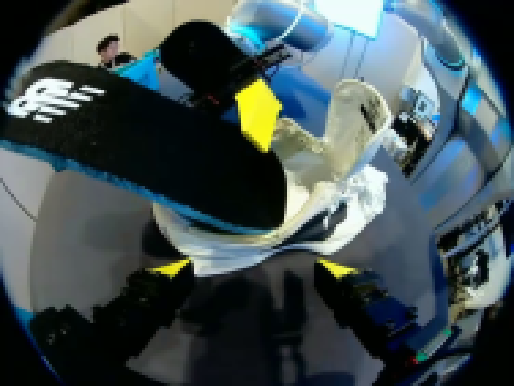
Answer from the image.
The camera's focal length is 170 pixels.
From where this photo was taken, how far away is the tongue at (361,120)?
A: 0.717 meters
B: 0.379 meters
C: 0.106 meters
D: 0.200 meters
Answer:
C
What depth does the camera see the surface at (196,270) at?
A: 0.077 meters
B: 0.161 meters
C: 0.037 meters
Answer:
B
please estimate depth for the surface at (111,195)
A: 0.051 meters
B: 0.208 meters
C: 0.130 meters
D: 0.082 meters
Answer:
B
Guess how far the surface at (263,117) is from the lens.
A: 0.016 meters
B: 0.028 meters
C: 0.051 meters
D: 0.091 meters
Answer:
D
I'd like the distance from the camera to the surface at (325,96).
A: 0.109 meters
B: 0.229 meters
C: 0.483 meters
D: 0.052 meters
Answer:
C
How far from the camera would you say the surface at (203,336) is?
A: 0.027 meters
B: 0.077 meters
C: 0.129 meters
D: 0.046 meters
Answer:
C
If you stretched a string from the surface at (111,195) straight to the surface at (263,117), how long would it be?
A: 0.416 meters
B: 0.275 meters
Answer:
B
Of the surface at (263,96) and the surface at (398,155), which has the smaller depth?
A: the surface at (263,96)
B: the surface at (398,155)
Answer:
A
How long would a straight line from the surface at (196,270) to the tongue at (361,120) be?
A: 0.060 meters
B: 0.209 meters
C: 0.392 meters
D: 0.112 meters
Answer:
B
